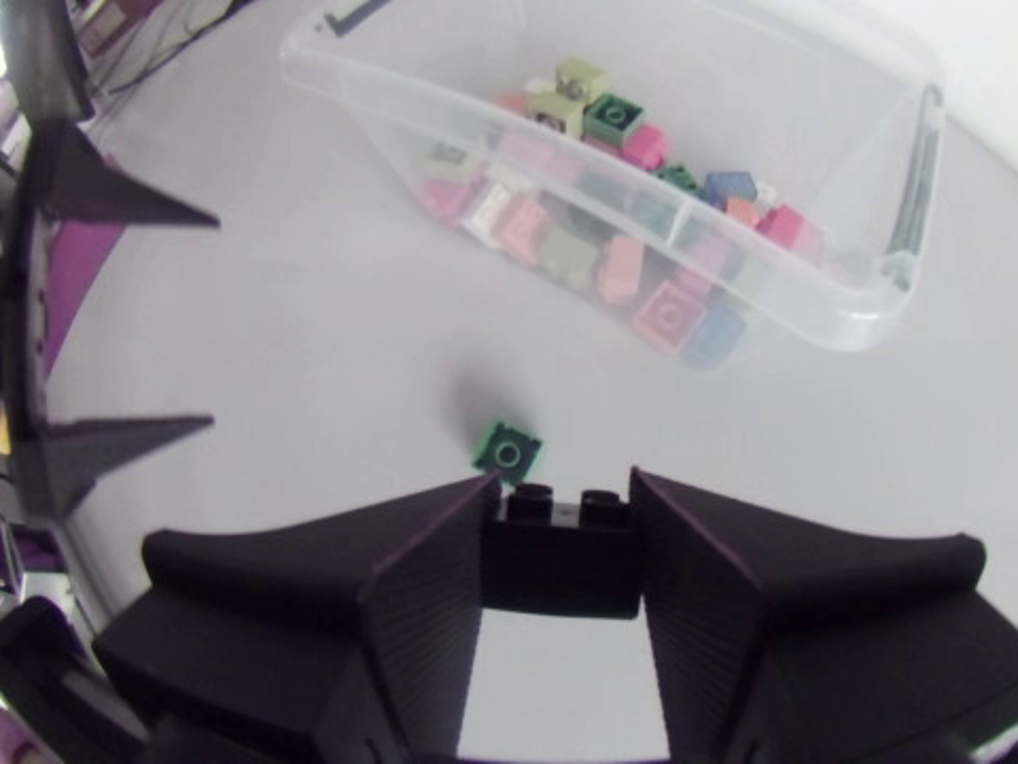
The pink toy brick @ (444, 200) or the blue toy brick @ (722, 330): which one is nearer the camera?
the blue toy brick
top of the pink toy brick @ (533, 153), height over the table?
17.4 cm
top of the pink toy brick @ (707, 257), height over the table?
17.3 cm
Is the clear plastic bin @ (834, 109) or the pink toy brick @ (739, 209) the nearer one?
the clear plastic bin
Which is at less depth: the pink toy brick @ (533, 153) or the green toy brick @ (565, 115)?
the pink toy brick
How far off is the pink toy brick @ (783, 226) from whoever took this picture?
28.3 cm
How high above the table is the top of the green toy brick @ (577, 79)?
6.5 cm
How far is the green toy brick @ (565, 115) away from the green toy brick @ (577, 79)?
3.3 cm
